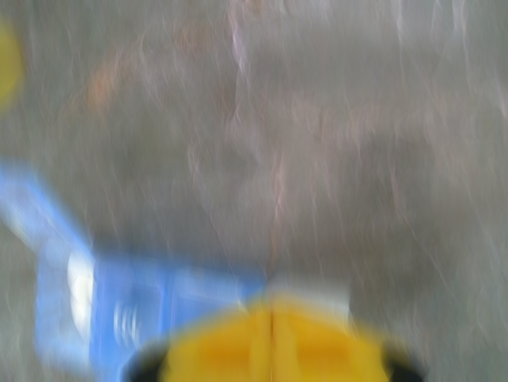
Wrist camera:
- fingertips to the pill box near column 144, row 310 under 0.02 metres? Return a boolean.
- False
